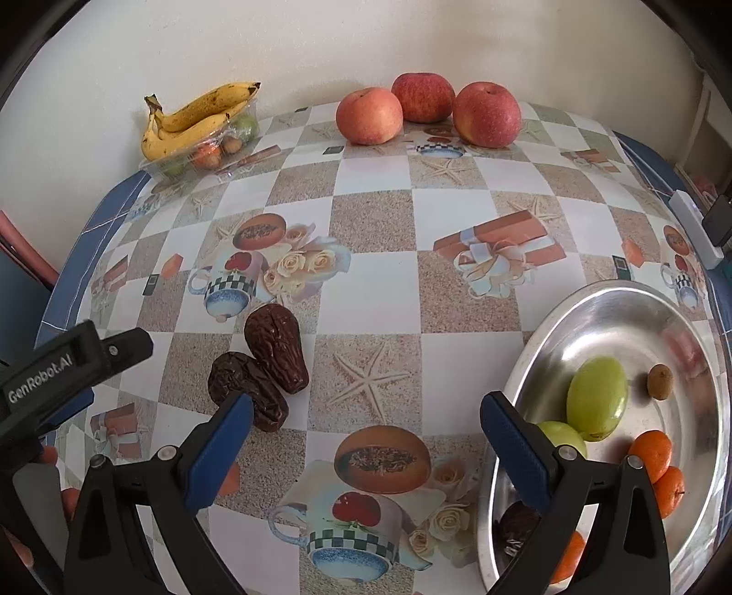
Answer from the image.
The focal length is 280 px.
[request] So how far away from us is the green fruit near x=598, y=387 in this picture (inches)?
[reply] 4.0in.
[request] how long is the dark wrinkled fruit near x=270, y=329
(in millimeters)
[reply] 51mm.
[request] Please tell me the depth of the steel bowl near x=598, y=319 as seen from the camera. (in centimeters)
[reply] 13.0cm.
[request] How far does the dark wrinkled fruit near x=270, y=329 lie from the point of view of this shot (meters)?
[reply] 0.147m.
